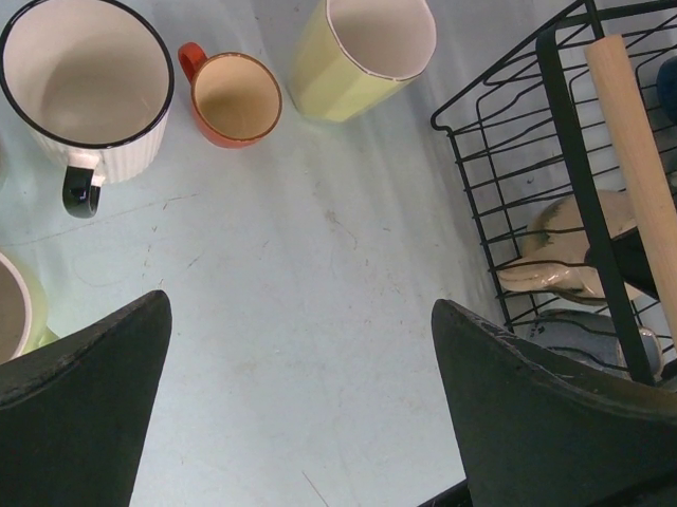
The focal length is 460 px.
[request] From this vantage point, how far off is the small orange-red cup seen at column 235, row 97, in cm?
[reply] Looks like 34.6 cm.
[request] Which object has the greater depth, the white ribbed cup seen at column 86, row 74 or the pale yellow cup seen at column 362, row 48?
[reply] Probably the pale yellow cup.
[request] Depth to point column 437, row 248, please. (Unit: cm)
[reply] The depth is 44.0 cm.
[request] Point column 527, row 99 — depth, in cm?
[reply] Point column 527, row 99 sits about 51.0 cm away.
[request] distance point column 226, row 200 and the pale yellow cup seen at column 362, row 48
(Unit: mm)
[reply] It's about 158 mm.
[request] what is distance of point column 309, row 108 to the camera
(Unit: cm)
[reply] 37.1 cm.
